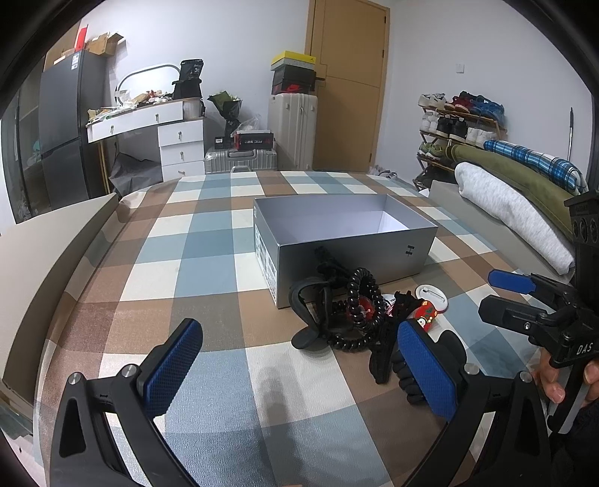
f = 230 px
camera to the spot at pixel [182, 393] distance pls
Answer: ~119 millimetres
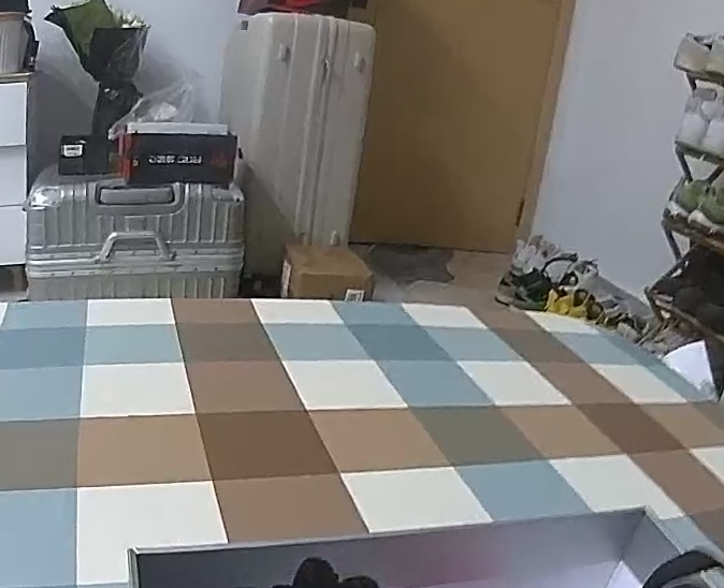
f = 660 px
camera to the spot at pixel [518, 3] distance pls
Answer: ~2146 millimetres
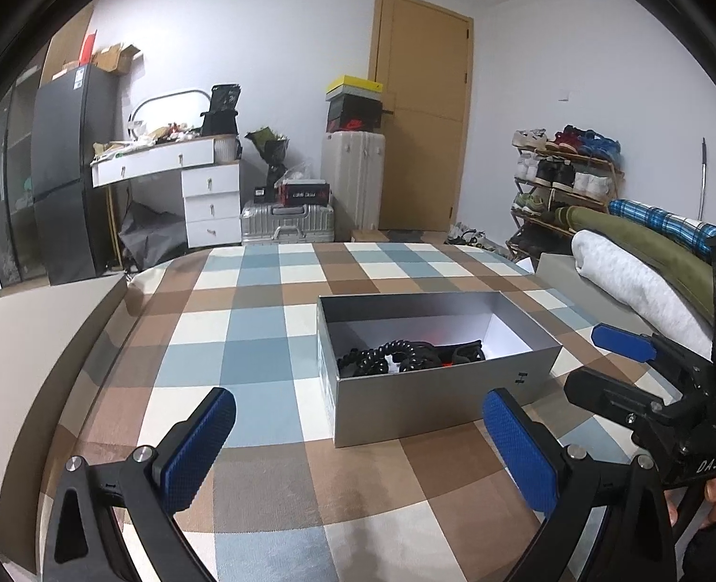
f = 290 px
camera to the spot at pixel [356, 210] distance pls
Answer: ~1632 millimetres
